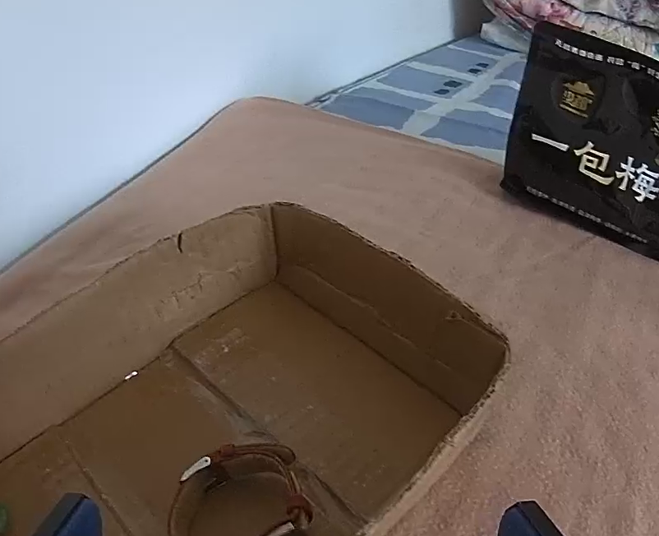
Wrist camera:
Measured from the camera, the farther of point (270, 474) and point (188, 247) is point (188, 247).
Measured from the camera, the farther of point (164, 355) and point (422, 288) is point (164, 355).
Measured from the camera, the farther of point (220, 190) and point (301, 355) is point (220, 190).
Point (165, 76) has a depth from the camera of 45 cm.
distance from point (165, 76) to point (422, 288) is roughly 36 cm
